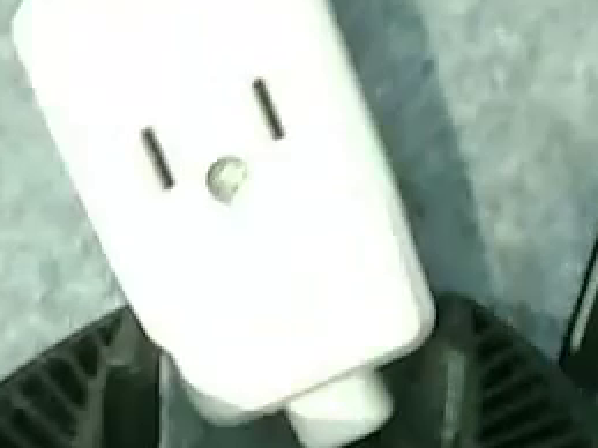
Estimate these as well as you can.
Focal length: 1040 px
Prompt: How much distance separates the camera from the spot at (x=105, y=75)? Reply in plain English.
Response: 4.4 inches from the camera.

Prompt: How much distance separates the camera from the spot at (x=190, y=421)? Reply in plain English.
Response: 5.2 inches from the camera.

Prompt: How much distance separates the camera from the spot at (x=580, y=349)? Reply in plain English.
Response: 5.0 inches from the camera.

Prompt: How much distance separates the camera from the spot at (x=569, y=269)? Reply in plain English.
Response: 5.1 inches from the camera.

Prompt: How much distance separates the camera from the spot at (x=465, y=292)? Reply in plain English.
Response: 5.1 inches from the camera.

